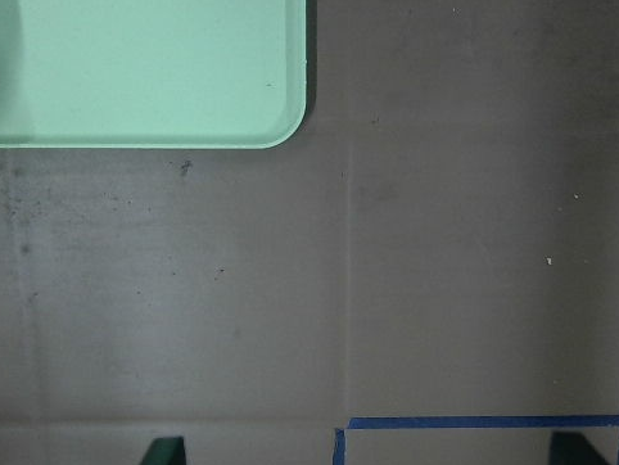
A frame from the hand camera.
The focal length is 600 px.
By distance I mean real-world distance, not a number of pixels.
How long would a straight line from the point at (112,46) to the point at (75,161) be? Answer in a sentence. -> Between the point at (112,46) and the point at (75,161), the distance is 0.087 m.
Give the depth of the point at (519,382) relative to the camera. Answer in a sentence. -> The picture puts the point at (519,382) at a depth of 0.475 m.
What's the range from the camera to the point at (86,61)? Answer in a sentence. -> The distance from the camera to the point at (86,61) is 0.422 m.
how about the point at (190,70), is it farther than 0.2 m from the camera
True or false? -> True.
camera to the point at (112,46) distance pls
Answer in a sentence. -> The estimated depth of the point at (112,46) from the camera is 0.421 m.
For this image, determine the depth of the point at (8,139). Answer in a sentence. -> From where the picture was taken, the point at (8,139) is about 0.433 m away.
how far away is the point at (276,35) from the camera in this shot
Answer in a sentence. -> The depth of the point at (276,35) is 0.422 m.
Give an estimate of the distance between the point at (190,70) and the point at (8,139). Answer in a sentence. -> From the point at (190,70) to the point at (8,139) it is 0.141 m.
